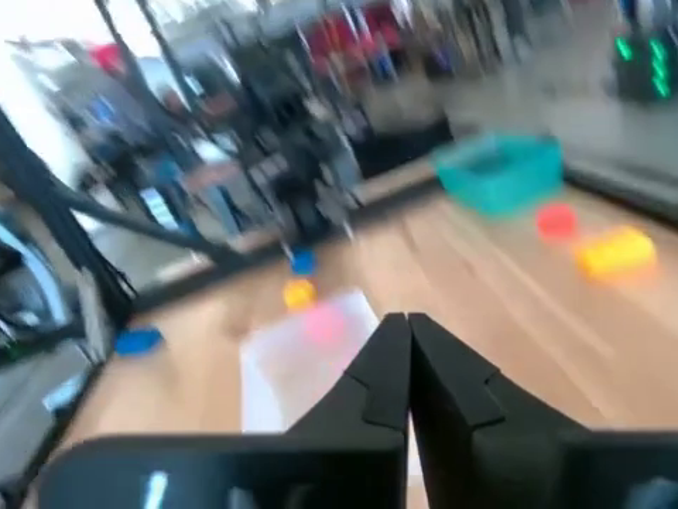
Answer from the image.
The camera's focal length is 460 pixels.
The blue block @ (137, 341) is the target; the vertical direction the yellow block @ (615, 255) needs to travel in the image is down.
versus the blue block @ (137, 341), the yellow block @ (615, 255) in camera depth: closer
For the blue block @ (137, 341) to get to the yellow block @ (615, 255), it must be dragged across the image to the right.
